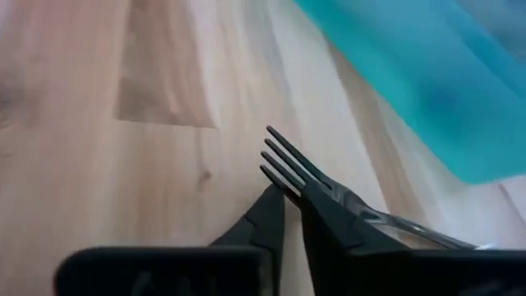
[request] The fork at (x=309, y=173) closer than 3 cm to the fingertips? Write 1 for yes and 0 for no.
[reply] 1
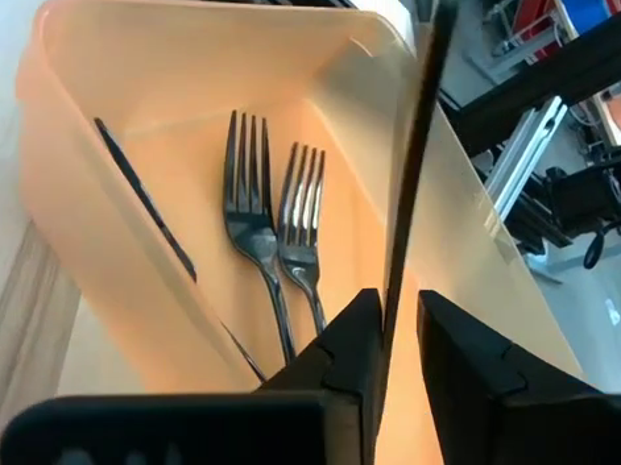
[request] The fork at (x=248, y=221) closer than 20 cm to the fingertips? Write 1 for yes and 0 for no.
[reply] 1
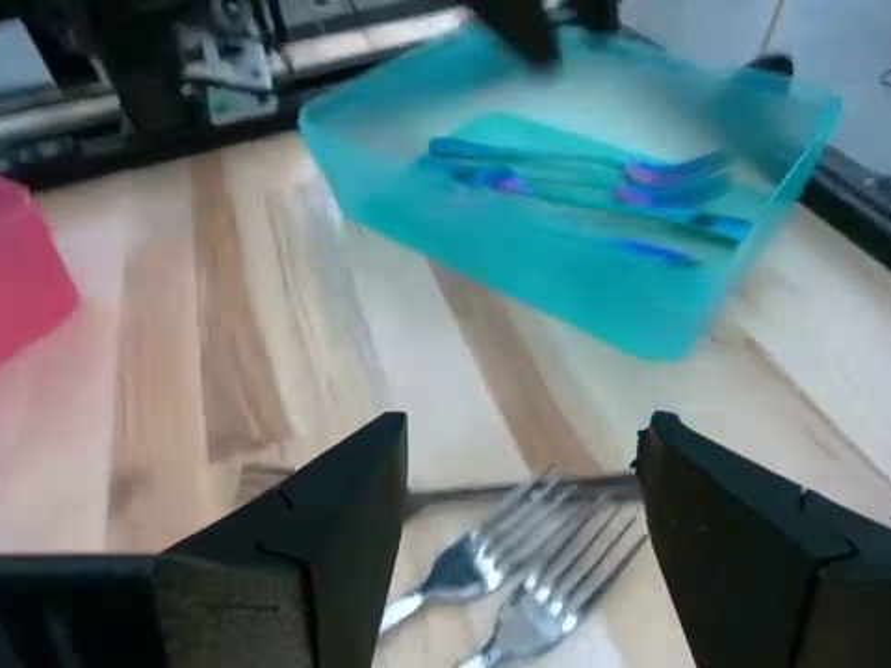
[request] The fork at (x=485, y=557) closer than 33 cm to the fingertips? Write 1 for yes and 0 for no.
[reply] 1
